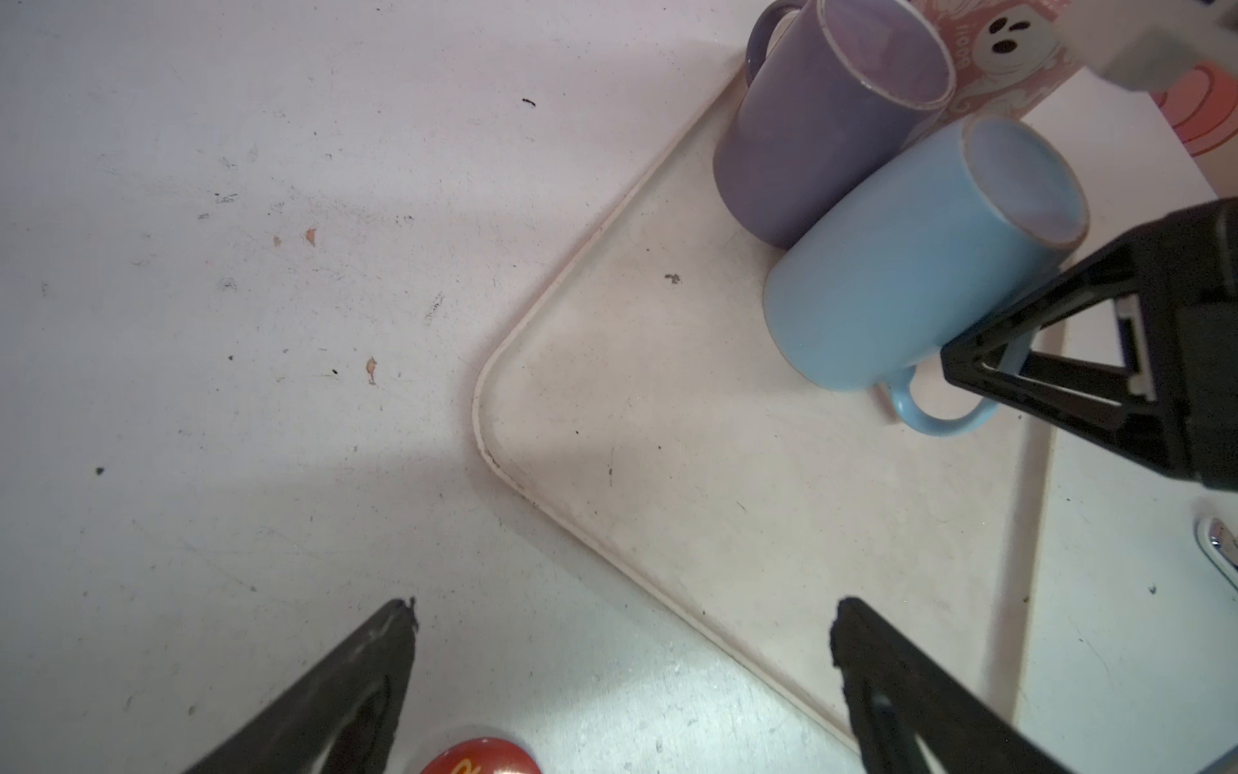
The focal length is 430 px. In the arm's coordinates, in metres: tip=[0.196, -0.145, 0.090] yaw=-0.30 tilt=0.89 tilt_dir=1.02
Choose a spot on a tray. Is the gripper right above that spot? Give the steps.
Tray: at (669, 436)
Where the gripper would land: (558, 604)
Gap right in the image ≈ 0.047 m
Gap up in the image ≈ 0.064 m
Image right, in the arm's axes = (cos(yaw), sin(yaw)) = (cos(-0.30), sin(-0.30)) = (0.955, -0.296)
Image up, in the arm's axes = (-sin(yaw), cos(yaw)) = (0.296, 0.955)
Move = gap right × image right + gap up × image up = 0.047 × (0.955, -0.296) + 0.064 × (0.296, 0.955) = (0.064, 0.047) m
New position = tip + move = (0.196, -0.145) + (0.064, 0.047) = (0.260, -0.098) m
Distance to move = √(0.064² + 0.047²) = 0.079 m
Lined up (within 0.02 m)? 0.079 ≥ 0.02, so no
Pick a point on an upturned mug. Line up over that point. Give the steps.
Upturned mug: at (898, 268)
Where the gripper would land: (558, 604)
Gap right in the image ≈ 0.116 m
Gap up in the image ≈ 0.112 m
Image right, in the arm's axes = (cos(yaw), sin(yaw)) = (cos(-0.30), sin(-0.30)) = (0.955, -0.296)
Image up, in the arm's axes = (-sin(yaw), cos(yaw)) = (0.296, 0.955)
Move = gap right × image right + gap up × image up = 0.116 × (0.955, -0.296) + 0.112 × (0.296, 0.955) = (0.144, 0.073) m
New position = tip + move = (0.196, -0.145) + (0.144, 0.073) = (0.340, -0.072) m
Distance to move = √(0.144² + 0.073²) = 0.161 m
Lined up to begin with (within 0.02 m)? 0.161 ≥ 0.02, so no
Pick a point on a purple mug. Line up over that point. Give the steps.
Purple mug: at (817, 121)
Where the gripper would land: (558, 604)
Gap right in the image ≈ 0.098 m
Gap up in the image ≈ 0.186 m
Image right, in the arm's axes = (cos(yaw), sin(yaw)) = (cos(-0.30), sin(-0.30)) = (0.955, -0.296)
Image up, in the arm's axes = (-sin(yaw), cos(yaw)) = (0.296, 0.955)
Move = gap right × image right + gap up × image up = 0.098 × (0.955, -0.296) + 0.186 × (0.296, 0.955) = (0.149, 0.149) m
New position = tip + move = (0.196, -0.145) + (0.149, 0.149) = (0.345, 0.004) m
Distance to move = √(0.149² + 0.149²) = 0.211 m
Lined up to begin with (within 0.02 m)? 0.211 ≥ 0.02, so no
